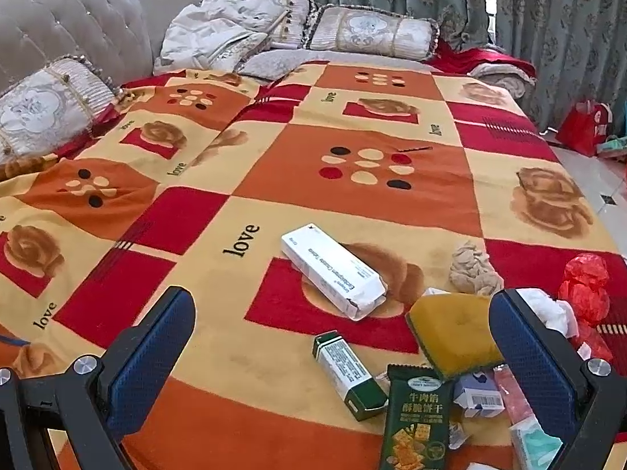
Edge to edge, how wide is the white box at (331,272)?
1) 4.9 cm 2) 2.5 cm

1

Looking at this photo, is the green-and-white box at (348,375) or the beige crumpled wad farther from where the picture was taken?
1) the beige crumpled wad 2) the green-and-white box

1

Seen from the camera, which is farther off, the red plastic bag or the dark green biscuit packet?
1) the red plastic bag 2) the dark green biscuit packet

1

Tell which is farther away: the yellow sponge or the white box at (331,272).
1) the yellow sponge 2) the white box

2

